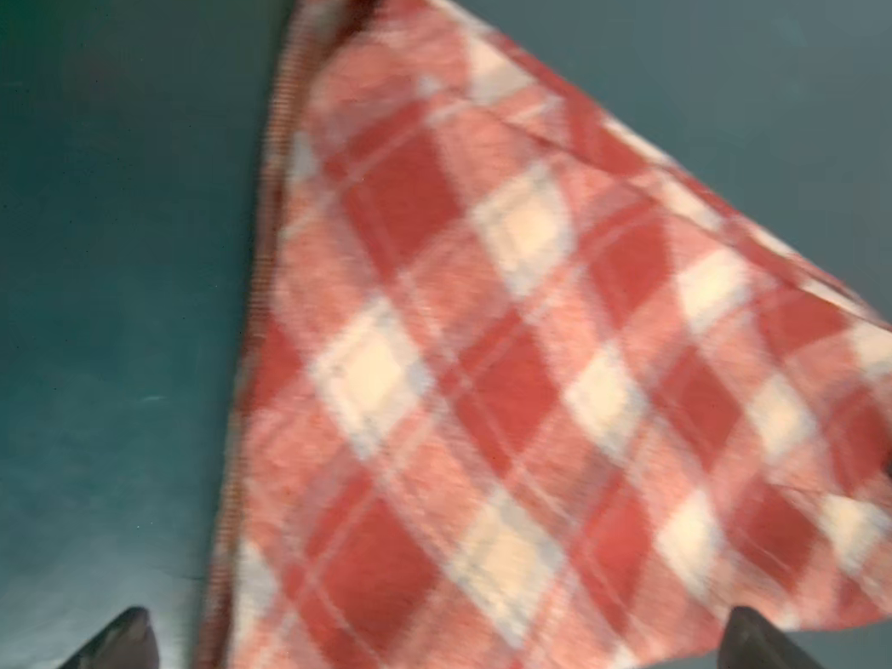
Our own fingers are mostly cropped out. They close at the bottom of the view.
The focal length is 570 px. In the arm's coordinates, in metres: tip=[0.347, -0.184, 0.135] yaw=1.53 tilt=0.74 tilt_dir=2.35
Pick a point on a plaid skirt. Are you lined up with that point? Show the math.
Plaid skirt: pixel (510, 361)
Going straight down, the gripper lands at: (254, 497)
Offset right in the picture ≈ 0.104 m
Offset up in the picture ≈ 0.043 m
Picture right, in the arm's axes = (cos(yaw), sin(yaw)) = (cos(1.53), sin(1.53)) = (0.041, 0.999)
Picture up, in the arm's axes = (-sin(yaw), cos(yaw)) = (-0.999, 0.041)
Move = offset right × picture right + offset up × picture up = 0.104 × (0.041, 0.999) + 0.043 × (-0.999, 0.041) = (-0.039, 0.106) m
Goal = tip + move = (0.347, -0.184) + (-0.039, 0.106) = (0.308, -0.078) m
Length of the move = √((-0.039)² + 0.106²) = 0.113 m
Lined up (within 0.02 m)? 0.113 ≥ 0.02, so no
